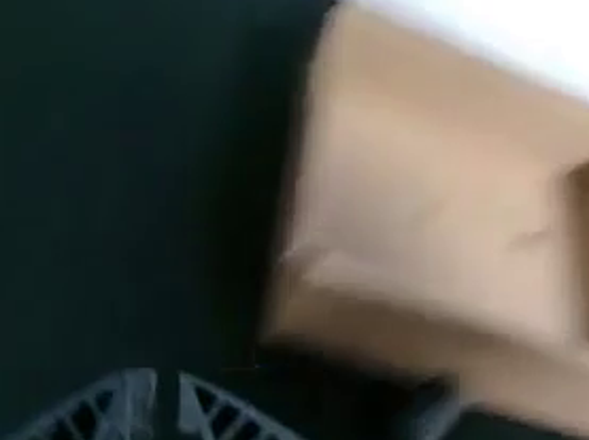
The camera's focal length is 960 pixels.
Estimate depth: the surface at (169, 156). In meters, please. roughly 0.345 m
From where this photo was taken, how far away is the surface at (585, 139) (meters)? roughly 0.422 m
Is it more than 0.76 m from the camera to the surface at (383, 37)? no
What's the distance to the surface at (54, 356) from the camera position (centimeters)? roughly 27.9 cm
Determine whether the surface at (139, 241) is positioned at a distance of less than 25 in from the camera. yes
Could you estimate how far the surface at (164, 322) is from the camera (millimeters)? roughly 302 mm
